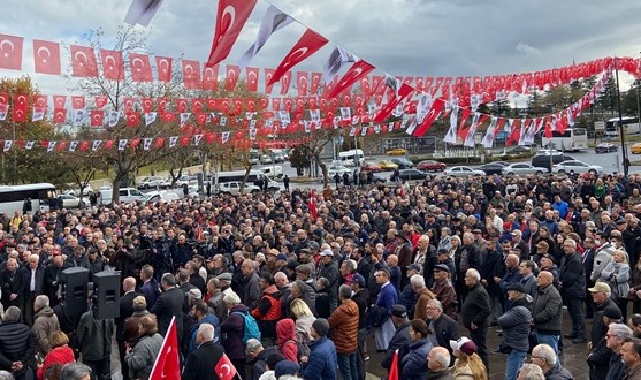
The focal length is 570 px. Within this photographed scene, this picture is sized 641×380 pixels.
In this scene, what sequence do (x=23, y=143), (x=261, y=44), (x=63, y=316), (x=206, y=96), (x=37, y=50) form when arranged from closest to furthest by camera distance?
(x=63, y=316) < (x=261, y=44) < (x=37, y=50) < (x=23, y=143) < (x=206, y=96)

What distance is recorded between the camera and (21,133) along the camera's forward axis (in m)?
41.2

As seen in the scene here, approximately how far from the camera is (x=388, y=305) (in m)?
7.77

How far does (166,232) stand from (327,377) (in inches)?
354

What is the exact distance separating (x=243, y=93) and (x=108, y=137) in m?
12.7

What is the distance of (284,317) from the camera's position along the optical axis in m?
7.45

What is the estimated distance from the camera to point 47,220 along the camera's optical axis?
18279 millimetres

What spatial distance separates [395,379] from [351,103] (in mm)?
22028

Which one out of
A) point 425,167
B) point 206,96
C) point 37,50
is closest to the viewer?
point 37,50

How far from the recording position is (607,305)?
6661 mm

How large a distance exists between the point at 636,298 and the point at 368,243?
205 inches

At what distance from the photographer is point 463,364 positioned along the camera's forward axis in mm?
5050

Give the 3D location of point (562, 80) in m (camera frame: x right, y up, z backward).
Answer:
(10.27, 4.67, -25.56)

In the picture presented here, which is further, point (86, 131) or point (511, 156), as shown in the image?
point (511, 156)

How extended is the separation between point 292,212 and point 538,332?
12608 millimetres

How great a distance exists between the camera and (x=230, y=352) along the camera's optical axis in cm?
679

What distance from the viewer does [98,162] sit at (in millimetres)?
37988

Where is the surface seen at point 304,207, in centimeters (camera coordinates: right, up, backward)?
(-63, -68, -2174)

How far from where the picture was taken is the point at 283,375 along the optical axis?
4.48m

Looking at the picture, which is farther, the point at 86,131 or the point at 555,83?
the point at 86,131

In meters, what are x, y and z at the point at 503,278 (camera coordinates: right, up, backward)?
(3.08, -1.50, -9.91)

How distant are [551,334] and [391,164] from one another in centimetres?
5283

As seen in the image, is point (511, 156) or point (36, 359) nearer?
point (36, 359)
